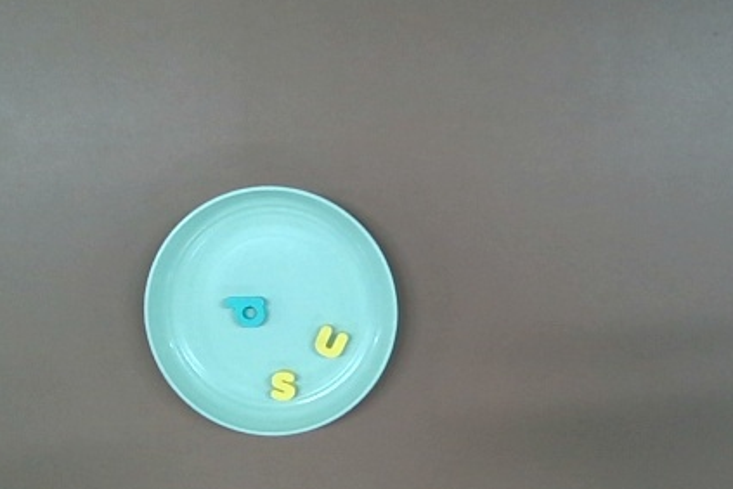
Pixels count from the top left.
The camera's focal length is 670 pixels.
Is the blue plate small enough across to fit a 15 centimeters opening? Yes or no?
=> no
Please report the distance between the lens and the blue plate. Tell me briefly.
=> Close to 54.5 centimeters.
